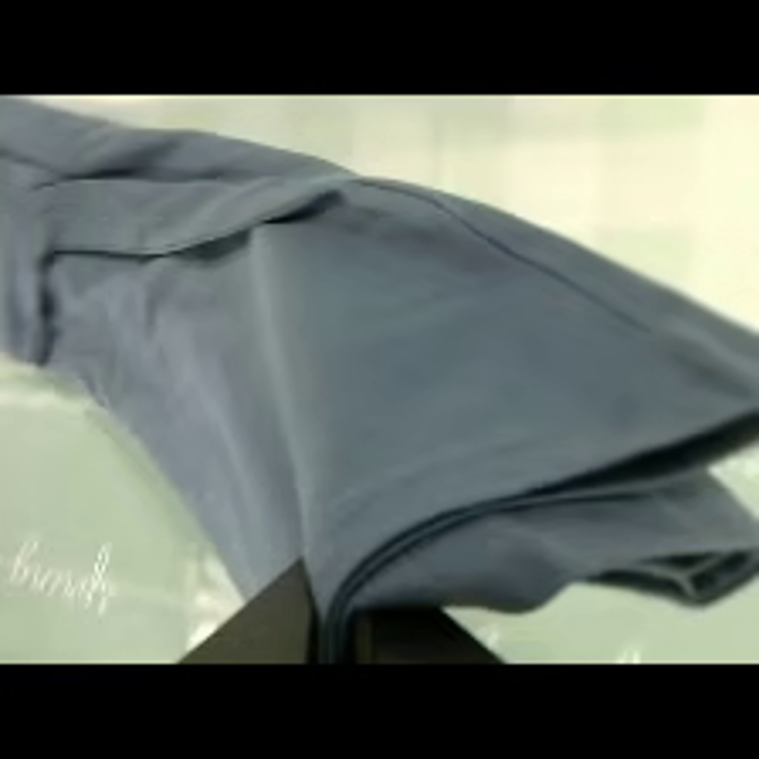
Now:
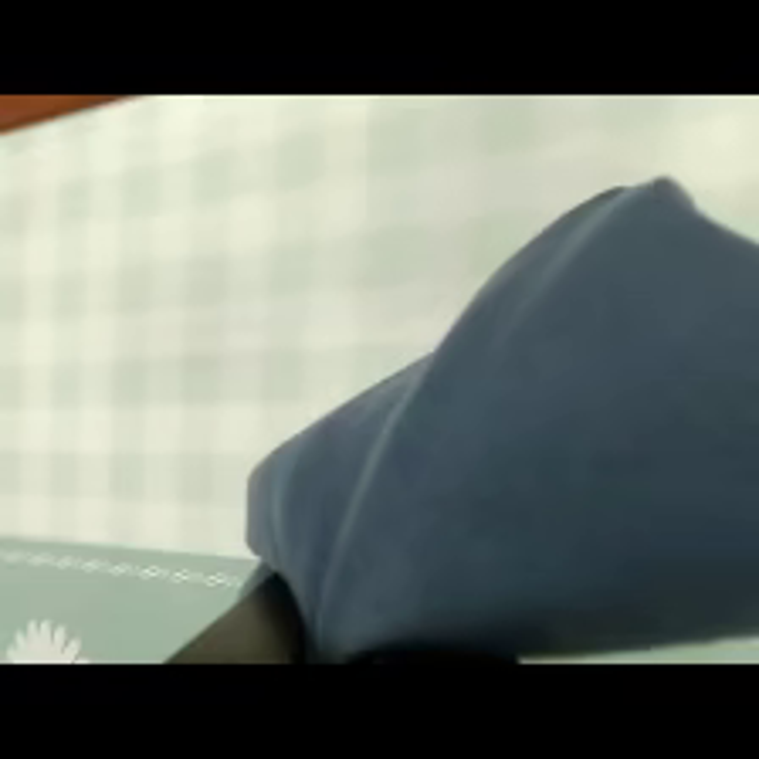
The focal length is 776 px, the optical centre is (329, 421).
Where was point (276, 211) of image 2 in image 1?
out of view
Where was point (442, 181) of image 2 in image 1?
out of view
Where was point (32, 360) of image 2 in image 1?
out of view
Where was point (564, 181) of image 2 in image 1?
out of view
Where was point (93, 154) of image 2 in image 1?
out of view
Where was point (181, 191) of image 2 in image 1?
out of view
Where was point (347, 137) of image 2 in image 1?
out of view
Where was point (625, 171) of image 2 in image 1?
out of view
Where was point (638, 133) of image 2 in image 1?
out of view
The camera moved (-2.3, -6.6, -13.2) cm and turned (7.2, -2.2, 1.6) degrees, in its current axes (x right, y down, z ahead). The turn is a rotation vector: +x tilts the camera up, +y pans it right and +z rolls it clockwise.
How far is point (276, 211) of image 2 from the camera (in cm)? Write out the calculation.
In image 1: out of view, so can't triangulate
Estimated depth ≈ 59.3 cm
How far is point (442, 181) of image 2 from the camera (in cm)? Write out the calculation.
In image 1: out of view, so can't triangulate
Estimated depth ≈ 52.5 cm
